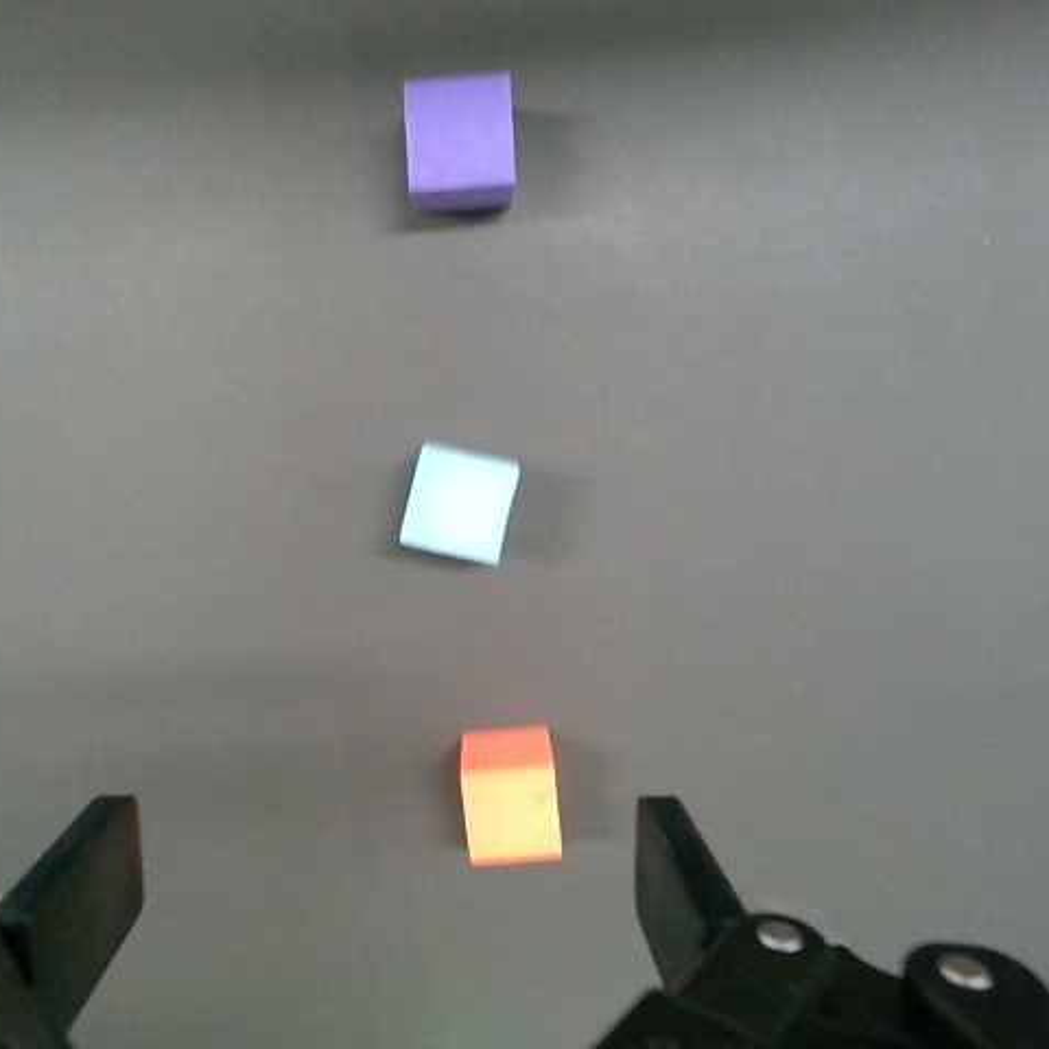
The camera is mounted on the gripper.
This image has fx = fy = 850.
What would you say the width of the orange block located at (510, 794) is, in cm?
Somewhere near 6 centimetres.

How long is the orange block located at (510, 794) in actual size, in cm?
I'd say 9 centimetres.

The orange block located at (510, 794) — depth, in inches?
That's 21 inches.

